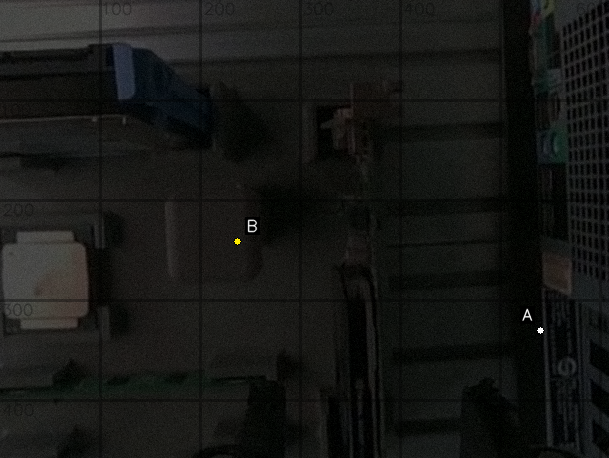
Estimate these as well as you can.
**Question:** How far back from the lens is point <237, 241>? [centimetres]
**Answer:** 21.0 centimeters

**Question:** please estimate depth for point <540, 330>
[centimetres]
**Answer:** 33.8 centimeters

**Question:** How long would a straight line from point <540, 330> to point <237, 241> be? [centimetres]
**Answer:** 19.8 centimeters

